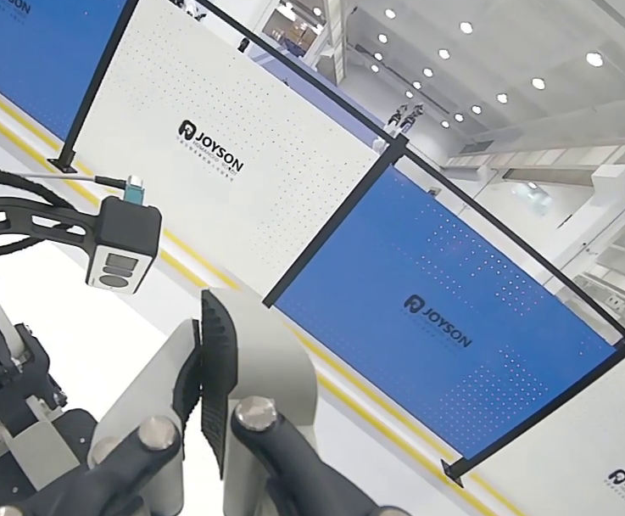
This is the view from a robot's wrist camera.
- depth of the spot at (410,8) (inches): 201.9
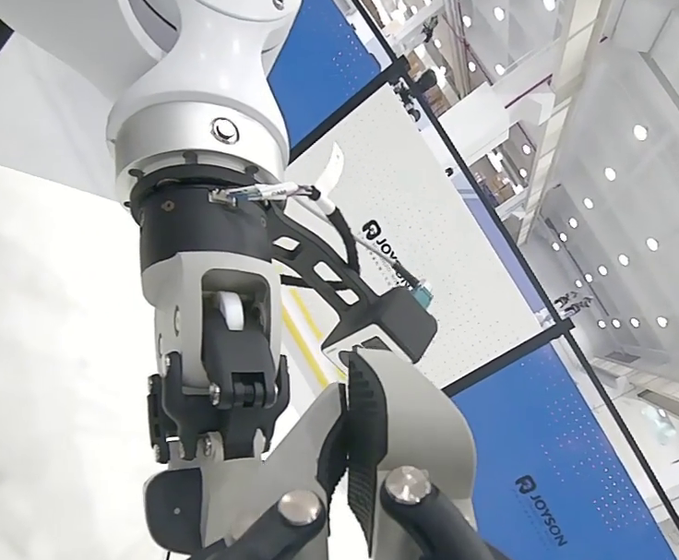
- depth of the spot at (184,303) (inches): 7.1
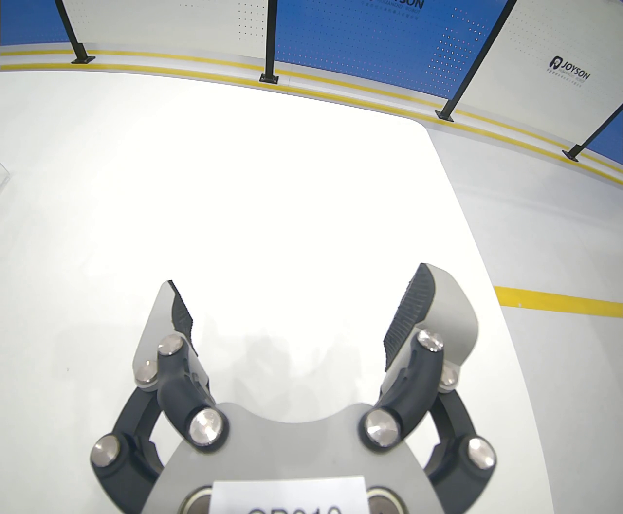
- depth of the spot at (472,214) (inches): 56.7
